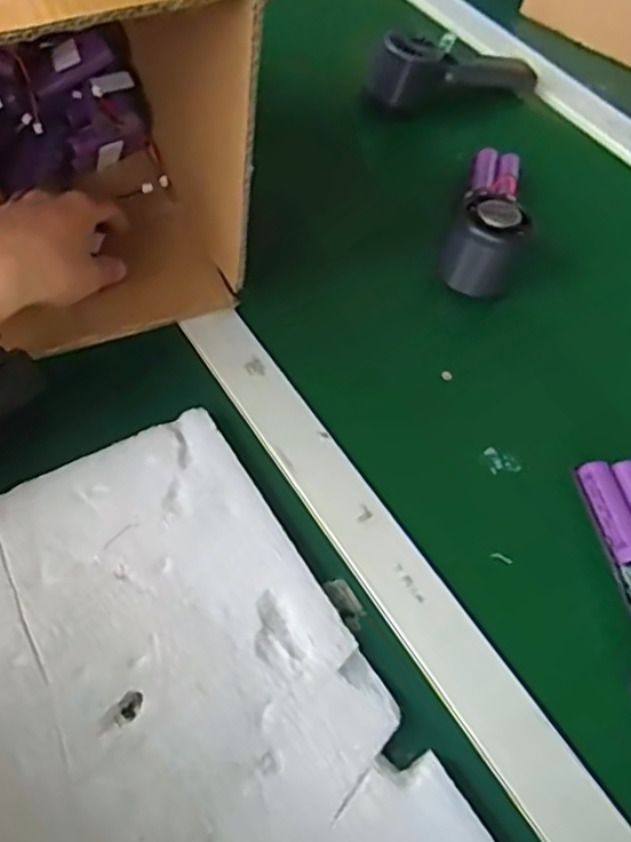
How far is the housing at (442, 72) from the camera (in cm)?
66.3
